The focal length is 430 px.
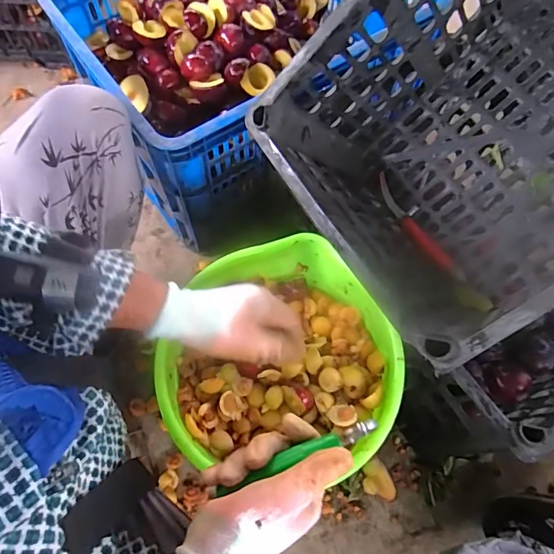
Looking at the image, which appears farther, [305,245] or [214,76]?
[214,76]

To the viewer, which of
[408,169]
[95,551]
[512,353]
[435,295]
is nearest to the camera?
[95,551]

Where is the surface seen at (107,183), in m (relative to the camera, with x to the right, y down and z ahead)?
(-0.186, -0.102, 0.473)

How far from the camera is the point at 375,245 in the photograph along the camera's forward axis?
0.48 metres

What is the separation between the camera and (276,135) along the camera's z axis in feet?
1.56

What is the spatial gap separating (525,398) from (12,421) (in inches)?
23.21

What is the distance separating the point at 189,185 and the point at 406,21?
1.107ft

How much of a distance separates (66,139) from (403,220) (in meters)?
0.46

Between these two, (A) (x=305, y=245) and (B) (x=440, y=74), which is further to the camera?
(B) (x=440, y=74)

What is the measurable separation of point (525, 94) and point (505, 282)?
0.808ft

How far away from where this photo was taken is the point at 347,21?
16.74 inches

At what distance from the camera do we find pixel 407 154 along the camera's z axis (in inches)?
25.49

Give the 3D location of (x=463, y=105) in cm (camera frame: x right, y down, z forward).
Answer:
(26.0, -23.8, 60.3)

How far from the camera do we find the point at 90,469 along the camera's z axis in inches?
13.45

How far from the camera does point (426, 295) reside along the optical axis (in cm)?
48.4

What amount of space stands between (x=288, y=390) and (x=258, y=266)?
0.510 ft

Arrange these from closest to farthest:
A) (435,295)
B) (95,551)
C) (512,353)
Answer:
(95,551) → (435,295) → (512,353)

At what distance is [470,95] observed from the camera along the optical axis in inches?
23.51

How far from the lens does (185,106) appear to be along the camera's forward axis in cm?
65.9

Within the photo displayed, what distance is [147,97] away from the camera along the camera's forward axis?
0.64 m

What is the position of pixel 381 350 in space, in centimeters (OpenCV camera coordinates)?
(12.1, 8.5, 50.1)

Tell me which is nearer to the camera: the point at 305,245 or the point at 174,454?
the point at 305,245

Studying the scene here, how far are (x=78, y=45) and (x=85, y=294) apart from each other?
1.416 ft
